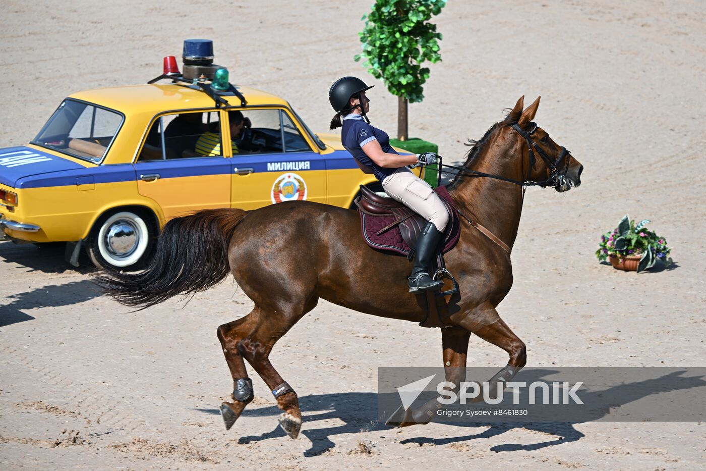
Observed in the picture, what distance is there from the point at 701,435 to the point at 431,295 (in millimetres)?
2366

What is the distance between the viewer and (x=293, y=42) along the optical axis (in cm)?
4491

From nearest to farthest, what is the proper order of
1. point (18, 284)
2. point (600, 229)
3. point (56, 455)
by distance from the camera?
1. point (56, 455)
2. point (18, 284)
3. point (600, 229)

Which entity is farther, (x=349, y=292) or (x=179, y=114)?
(x=179, y=114)

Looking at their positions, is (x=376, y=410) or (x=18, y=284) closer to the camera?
(x=376, y=410)

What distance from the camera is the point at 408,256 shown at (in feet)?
41.4

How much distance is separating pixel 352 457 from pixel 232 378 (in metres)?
1.55

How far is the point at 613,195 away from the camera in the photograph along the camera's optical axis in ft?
94.5

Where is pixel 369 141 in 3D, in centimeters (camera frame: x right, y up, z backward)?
(12, 66, -1227)

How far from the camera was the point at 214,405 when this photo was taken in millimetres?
14023

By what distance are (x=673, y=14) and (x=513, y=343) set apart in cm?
3973

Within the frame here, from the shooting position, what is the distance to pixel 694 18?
5047 centimetres

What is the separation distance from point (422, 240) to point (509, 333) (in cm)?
97

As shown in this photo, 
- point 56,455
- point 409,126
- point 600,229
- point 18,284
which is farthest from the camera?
point 409,126

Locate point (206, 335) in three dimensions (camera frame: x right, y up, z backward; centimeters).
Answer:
(-146, -99, -1725)

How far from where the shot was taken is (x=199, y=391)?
572 inches

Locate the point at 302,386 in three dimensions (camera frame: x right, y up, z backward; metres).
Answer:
(-0.43, -1.29, -14.91)

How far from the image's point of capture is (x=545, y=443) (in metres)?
13.0

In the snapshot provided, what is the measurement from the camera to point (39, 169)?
19.8 metres

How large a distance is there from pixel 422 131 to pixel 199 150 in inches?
560

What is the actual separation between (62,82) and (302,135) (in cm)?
1735

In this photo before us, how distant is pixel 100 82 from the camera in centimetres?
3859
